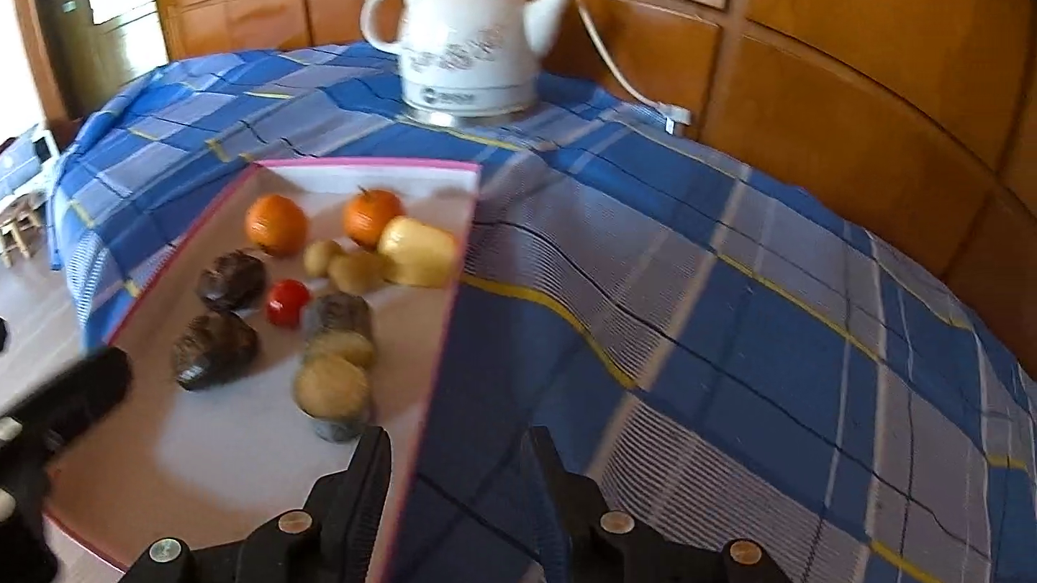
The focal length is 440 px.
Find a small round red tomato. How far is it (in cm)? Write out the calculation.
Position in the image: (290, 296)
Edge pixels: (276, 325), (296, 280)
Size in pixels = sqrt((296 - 276)^2 + (325 - 280)^2) = 49 px
Physical size ≈ 2.7 cm
Depth = focal length * physical size / size in pixels = 440 * 2.7 / 49 = 24.2 cm
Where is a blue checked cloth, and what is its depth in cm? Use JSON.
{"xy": [717, 348], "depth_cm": 23.4}
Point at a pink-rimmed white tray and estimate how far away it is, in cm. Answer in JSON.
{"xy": [206, 465], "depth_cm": 18.1}
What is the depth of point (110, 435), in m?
0.186
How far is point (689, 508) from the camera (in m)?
0.169
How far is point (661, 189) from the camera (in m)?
0.346
